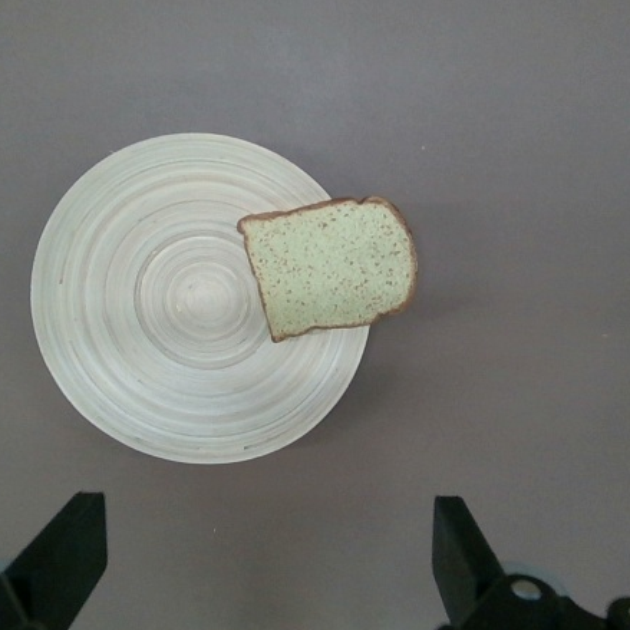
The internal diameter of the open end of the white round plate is 27.7 centimeters.
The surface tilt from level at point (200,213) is 14°.
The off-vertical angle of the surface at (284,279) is 72°.
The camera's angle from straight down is 13°.
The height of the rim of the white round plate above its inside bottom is 2.8 centimeters.
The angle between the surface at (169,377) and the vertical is 79°.
